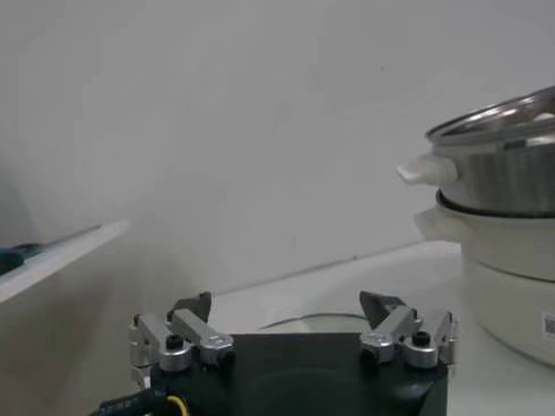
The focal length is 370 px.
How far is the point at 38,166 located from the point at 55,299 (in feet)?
0.98

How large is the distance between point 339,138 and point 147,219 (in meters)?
0.42

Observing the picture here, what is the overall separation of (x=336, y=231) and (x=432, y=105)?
0.925ft

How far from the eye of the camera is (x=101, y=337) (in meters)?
0.83

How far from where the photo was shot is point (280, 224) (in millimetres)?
730

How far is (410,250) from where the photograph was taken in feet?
2.24

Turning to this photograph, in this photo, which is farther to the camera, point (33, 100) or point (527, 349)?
point (33, 100)

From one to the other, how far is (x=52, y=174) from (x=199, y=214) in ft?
1.07

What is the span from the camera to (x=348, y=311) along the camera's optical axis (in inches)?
21.12

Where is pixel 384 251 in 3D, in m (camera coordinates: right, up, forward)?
(0.205, -0.083, 0.714)

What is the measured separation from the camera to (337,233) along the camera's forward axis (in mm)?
723

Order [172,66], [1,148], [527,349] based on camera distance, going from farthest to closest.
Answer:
1. [1,148]
2. [172,66]
3. [527,349]

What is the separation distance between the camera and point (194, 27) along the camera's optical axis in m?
0.67

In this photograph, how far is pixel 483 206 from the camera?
0.33m

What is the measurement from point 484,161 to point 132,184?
0.64 meters

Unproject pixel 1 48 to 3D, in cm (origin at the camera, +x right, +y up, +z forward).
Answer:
(-54.9, 31.8, 71.9)

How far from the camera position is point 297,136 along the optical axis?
693 millimetres

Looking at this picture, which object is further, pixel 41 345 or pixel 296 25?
pixel 41 345

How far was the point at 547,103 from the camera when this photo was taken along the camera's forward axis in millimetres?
467

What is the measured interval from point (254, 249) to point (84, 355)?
0.49m

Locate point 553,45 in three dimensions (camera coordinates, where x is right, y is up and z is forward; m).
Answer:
(0.455, 0.267, 0.623)

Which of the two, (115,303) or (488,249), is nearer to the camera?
(488,249)

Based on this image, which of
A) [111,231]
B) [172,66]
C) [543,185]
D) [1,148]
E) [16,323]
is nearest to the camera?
[543,185]
